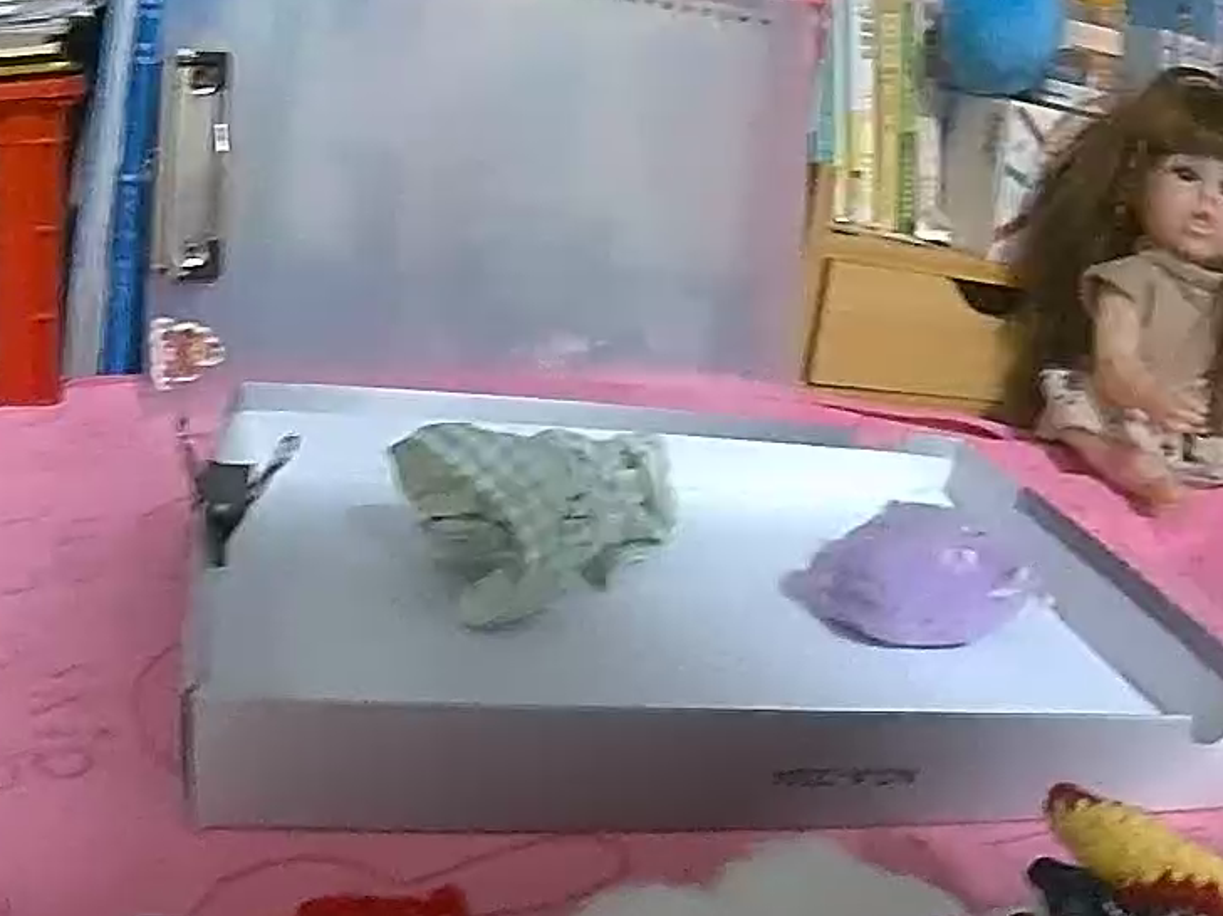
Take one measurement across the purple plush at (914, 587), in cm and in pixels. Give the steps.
True size ≈ 5.0 cm
Edge pixels: (860, 527), (964, 643)
Apparent size = √((964 − 860)² + (643 − 527)²) = 156 px
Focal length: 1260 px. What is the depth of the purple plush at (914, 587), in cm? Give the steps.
Depth = focal length × true size ÷ apparent size = 1260 × 5.0 ÷ 156 = 40.4 cm
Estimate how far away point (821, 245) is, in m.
0.64
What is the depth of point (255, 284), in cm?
52.4
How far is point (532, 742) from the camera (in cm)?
27.1
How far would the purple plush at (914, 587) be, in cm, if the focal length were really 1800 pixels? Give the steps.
Depth = focal length × true size ÷ apparent size = 1800 × 5.0 ÷ 156 = 57.7 cm
